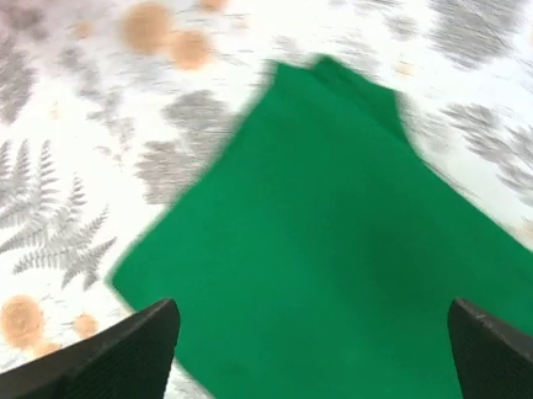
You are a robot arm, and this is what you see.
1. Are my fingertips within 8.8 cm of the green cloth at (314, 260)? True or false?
False.
